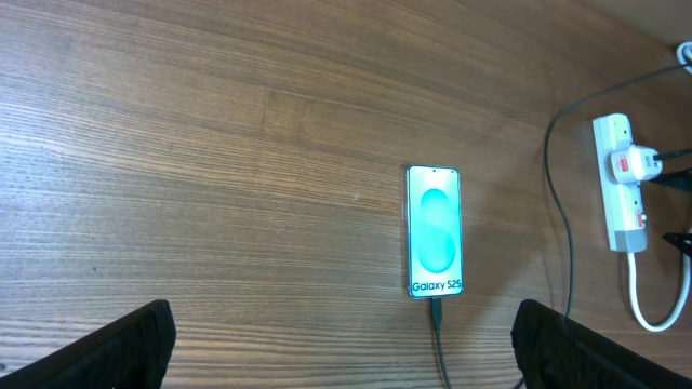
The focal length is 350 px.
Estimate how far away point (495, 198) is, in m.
0.443
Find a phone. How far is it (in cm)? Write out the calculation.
Location: (434, 182)
Endpoints: (433, 167), (436, 297)
Apparent span = sqrt((436 - 433)^2 + (297 - 167)^2) = 130 px
Actual span ≈ 14.4 cm
Depth = focal length * actual span / apparent span = 350 * 14.4 / 130 = 38.8 cm
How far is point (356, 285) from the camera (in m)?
0.357
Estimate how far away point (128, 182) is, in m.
0.292
